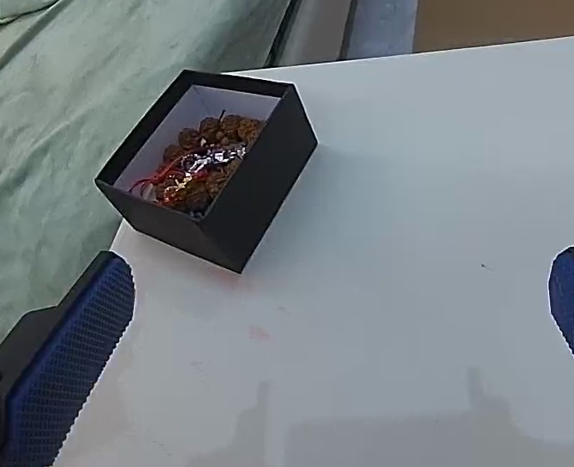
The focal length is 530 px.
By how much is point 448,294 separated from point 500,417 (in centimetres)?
7.9

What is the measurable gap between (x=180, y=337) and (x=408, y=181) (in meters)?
0.181

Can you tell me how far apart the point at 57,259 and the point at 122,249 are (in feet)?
0.238

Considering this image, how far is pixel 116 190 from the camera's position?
1.115 feet

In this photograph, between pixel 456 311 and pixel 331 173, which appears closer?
pixel 456 311

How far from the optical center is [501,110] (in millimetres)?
344

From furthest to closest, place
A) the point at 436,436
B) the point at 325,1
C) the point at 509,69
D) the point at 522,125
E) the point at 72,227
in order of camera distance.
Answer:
the point at 325,1 → the point at 72,227 → the point at 509,69 → the point at 522,125 → the point at 436,436

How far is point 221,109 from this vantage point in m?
0.407

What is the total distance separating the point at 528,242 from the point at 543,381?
0.281ft

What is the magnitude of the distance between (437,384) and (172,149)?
255 mm

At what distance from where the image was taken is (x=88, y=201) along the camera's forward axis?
44.3 centimetres

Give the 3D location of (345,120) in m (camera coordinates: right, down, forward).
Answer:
(0.044, -0.085, 0.392)

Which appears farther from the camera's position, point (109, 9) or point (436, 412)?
point (109, 9)

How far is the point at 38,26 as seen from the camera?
28.43 inches

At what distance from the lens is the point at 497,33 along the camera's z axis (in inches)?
40.22

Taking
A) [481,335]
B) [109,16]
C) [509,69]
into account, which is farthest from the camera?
[109,16]

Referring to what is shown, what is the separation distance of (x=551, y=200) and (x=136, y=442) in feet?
0.958

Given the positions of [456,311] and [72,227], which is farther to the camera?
[72,227]

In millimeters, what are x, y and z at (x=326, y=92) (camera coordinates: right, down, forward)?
(31, -114, 418)

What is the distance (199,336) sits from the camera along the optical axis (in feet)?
1.085

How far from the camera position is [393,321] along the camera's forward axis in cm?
29.4

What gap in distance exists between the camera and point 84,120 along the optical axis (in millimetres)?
515

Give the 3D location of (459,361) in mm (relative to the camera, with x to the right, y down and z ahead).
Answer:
(89, 72, 267)
